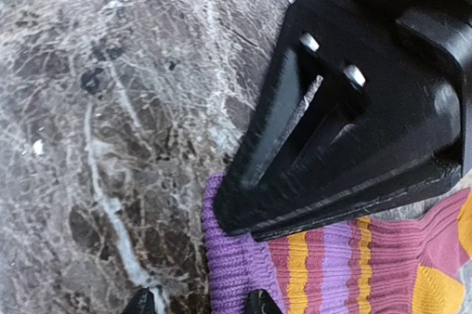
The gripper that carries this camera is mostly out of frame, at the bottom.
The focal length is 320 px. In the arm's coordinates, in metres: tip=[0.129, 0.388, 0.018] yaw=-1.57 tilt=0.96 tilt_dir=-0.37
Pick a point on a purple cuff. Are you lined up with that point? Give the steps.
Purple cuff: at (241, 264)
Where the gripper would land if it went straight down: (187, 301)
Error right in the image ≈ 0.015 m
Error up in the image ≈ 0.013 m
Image right, in the arm's axes = (cos(yaw), sin(yaw)) = (cos(-1.57), sin(-1.57)) = (0.001, -1.000)
Image up, in the arm's axes = (-sin(yaw), cos(yaw)) = (1.000, 0.001)
Move = error right × image right + error up × image up = 0.015 × (0.001, -1.000) + 0.013 × (1.000, 0.001) = (0.013, -0.015) m
Target = tip + move = (0.129, 0.388) + (0.013, -0.015) = (0.142, 0.373) m
Length of the move = √(0.013² + (-0.015)²) = 0.01985 m
Lined up (within 0.02 m)? 0.01985 < 0.02, so yes
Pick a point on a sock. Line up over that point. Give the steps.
Sock: at (360, 278)
Where the gripper would land if it went straight down: (187, 301)
Error right in the image ≈ 0.092 m
Error up in the image ≈ 0.002 m
Image right, in the arm's axes = (cos(yaw), sin(yaw)) = (cos(-1.57), sin(-1.57)) = (0.001, -1.000)
Image up, in the arm's axes = (-sin(yaw), cos(yaw)) = (1.000, 0.001)
Move = error right × image right + error up × image up = 0.092 × (0.001, -1.000) + 0.002 × (1.000, 0.001) = (0.002, -0.092) m
Target = tip + move = (0.129, 0.388) + (0.002, -0.092) = (0.131, 0.296) m
Length of the move = √(0.002² + (-0.092)²) = 0.092 m
Lined up to begin with (within 0.02 m)? 0.092 ≥ 0.02, so no
